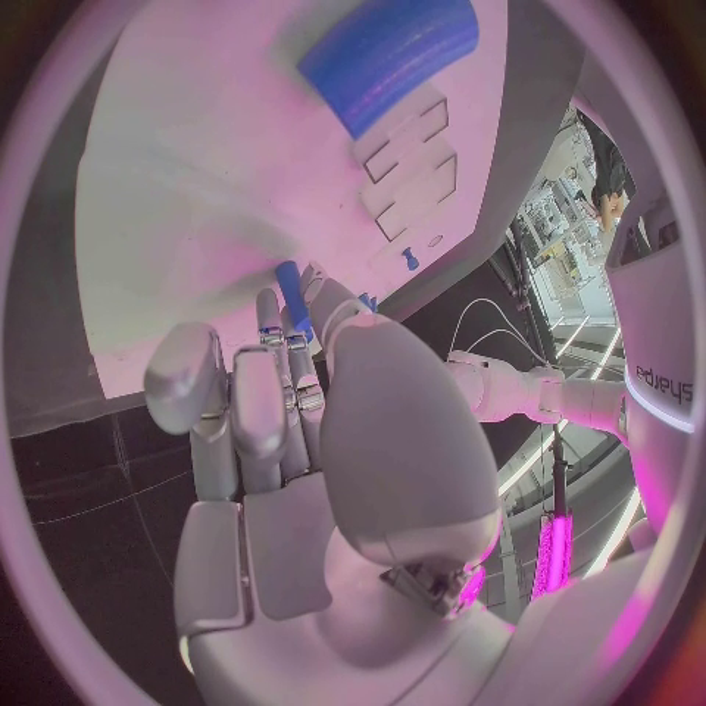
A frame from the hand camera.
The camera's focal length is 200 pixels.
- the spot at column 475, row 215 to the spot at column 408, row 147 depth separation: 14cm
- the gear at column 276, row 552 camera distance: not in the image
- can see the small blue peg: yes
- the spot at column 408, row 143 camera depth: 8cm
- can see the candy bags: no
